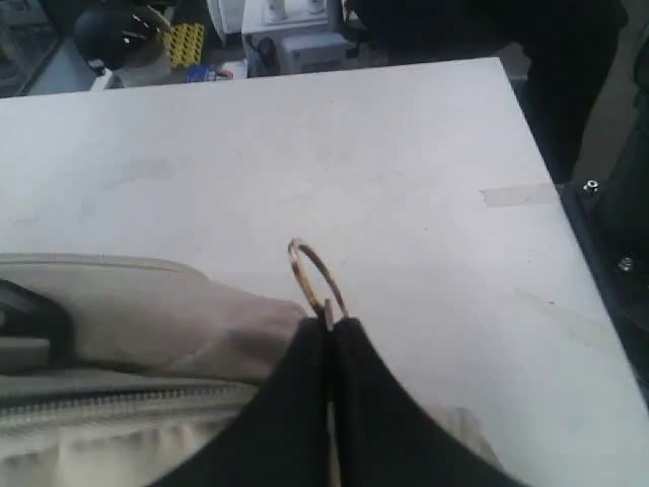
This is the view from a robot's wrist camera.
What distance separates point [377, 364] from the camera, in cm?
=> 9 centimetres
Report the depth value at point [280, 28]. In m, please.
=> 1.94 metres
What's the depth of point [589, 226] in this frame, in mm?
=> 349 millimetres
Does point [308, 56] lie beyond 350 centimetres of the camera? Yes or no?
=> no
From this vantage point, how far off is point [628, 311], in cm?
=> 31 centimetres
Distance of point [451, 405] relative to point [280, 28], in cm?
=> 187 centimetres
